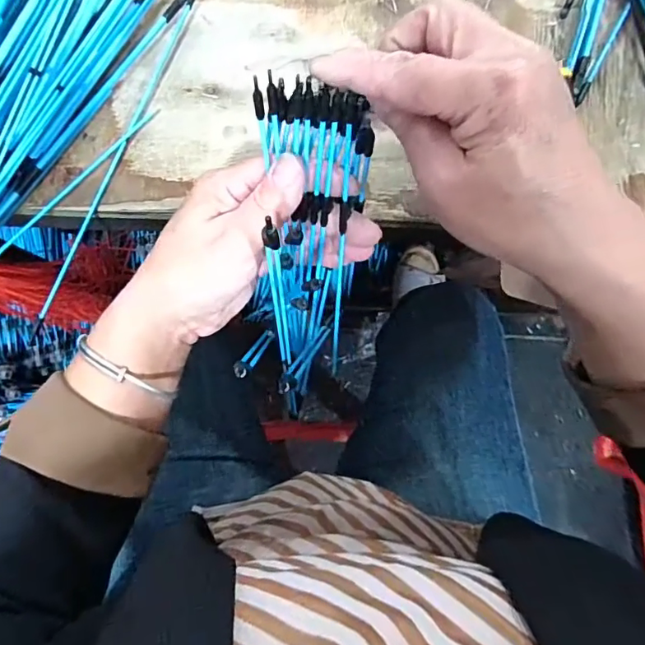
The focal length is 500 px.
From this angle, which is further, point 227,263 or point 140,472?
point 140,472

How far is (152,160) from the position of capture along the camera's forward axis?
0.312 metres

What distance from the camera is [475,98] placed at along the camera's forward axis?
0.166 m

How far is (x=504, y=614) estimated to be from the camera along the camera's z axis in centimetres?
20.9

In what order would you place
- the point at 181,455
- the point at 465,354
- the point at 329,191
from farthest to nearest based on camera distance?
the point at 465,354 > the point at 181,455 > the point at 329,191

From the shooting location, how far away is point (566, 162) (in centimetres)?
17.1

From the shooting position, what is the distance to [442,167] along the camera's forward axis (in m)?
0.183

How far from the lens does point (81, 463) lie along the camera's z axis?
24.3 cm

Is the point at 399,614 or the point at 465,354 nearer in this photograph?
the point at 399,614

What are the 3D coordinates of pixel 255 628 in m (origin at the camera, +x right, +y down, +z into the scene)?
(-0.026, 0.110, 0.196)

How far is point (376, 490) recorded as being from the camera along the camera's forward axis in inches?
16.81

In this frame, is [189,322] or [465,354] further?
[465,354]

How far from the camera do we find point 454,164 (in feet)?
0.592

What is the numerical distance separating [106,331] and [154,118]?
0.528 ft

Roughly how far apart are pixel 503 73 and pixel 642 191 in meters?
0.235

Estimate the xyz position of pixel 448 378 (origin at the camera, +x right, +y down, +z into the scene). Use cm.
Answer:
(11.1, 4.7, 47.6)

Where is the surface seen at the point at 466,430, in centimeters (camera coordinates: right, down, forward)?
(12.1, 9.0, 46.6)

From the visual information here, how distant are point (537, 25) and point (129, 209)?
1.029 feet

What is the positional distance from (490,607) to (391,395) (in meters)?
0.291

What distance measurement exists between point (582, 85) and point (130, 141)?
310mm

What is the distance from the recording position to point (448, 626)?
20.2cm

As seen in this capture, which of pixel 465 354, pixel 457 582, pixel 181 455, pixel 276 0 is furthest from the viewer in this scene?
pixel 465 354

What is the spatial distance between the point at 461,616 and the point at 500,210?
149mm
